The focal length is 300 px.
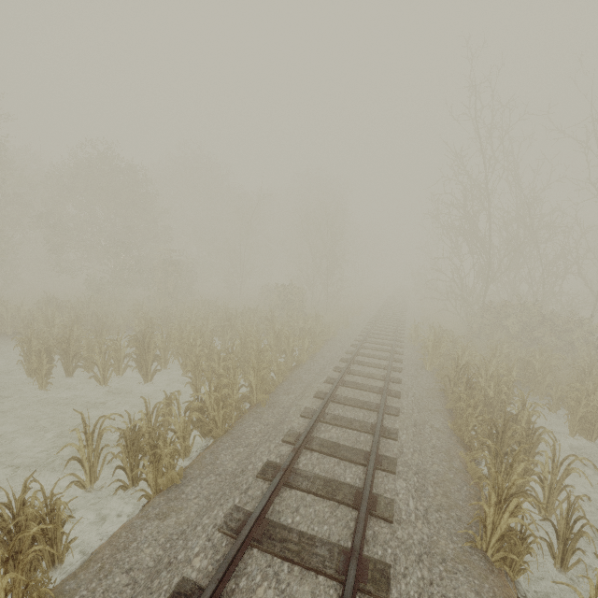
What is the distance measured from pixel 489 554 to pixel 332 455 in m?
2.92

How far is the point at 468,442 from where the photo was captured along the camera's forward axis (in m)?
7.96

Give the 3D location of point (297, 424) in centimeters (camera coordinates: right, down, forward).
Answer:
(-4, 318, 757)

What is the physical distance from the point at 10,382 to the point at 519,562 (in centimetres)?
1494

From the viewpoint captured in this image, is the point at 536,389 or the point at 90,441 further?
the point at 536,389

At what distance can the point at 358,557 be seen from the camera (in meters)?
4.04

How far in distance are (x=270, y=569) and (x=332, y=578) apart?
2.71 feet

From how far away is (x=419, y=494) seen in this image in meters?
5.63

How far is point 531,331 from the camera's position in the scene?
16031mm

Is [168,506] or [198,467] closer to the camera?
[168,506]

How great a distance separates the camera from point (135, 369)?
12.4 m

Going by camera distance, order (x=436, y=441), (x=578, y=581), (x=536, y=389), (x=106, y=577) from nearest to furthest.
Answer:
(x=106, y=577) < (x=578, y=581) < (x=436, y=441) < (x=536, y=389)

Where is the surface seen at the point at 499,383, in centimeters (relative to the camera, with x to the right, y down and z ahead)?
(670, 283, 999)

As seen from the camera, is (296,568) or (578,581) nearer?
(296,568)

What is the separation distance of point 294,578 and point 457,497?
3.58 metres

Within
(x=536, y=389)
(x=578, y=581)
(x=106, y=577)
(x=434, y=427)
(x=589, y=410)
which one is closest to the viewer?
(x=106, y=577)

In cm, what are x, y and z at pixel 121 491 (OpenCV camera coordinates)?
(-379, 411, 637)

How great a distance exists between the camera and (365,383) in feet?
34.2

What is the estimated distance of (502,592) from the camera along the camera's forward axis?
4168mm

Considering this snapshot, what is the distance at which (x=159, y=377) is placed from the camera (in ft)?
39.0

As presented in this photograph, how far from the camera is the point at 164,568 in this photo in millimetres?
3996

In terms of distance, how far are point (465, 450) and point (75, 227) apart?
88.4 ft
